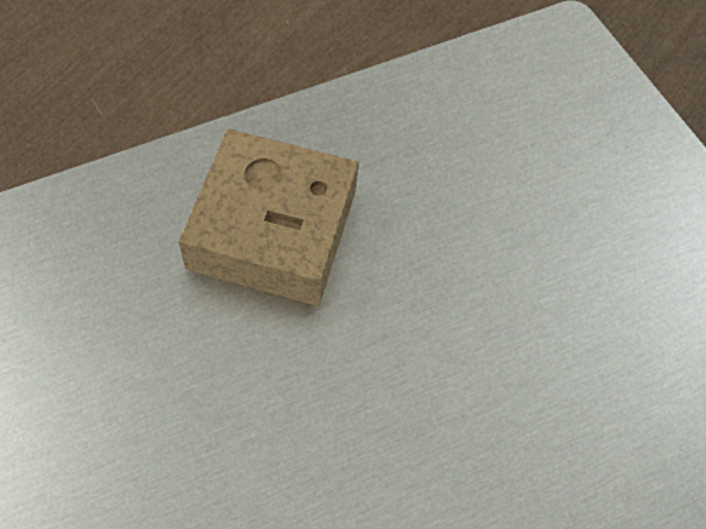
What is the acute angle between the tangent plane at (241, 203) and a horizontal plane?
About 0 deg

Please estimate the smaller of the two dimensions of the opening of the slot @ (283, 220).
About 0.6 cm

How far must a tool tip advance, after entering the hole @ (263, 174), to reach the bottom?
About 0.3 cm

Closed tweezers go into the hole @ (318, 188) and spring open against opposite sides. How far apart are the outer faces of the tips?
About 0.9 cm

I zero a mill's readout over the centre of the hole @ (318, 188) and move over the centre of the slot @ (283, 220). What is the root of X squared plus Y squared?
About 2.5 cm

